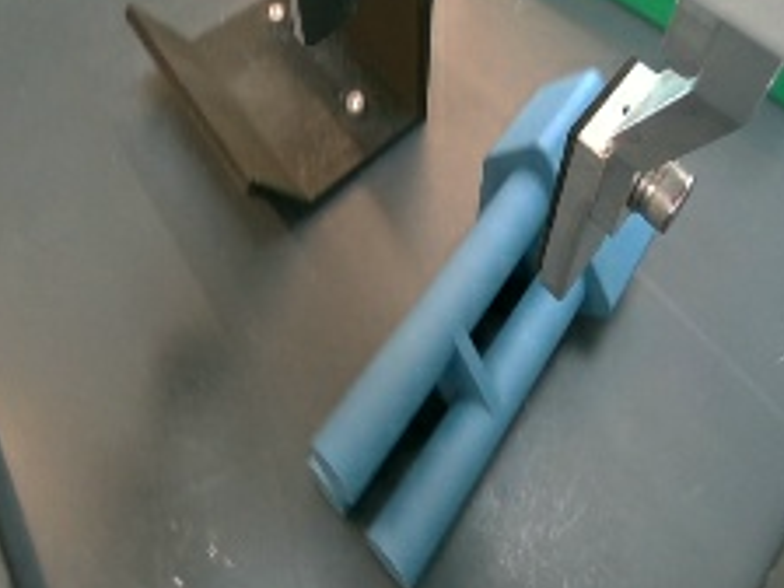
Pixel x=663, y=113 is 141 millimeters above the work surface.
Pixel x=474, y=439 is 27 millimeters above the work surface.
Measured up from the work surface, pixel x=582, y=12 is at 0 millimeters.
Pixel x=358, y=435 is 49 millimeters above the work surface.
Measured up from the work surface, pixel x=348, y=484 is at 45 millimeters.
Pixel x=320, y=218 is 0 millimeters above the work surface.
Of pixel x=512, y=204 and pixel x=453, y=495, pixel x=512, y=204 is higher.
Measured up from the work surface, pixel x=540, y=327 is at 29 millimeters.
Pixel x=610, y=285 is 28 millimeters above the work surface.
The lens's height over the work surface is 206 millimeters.
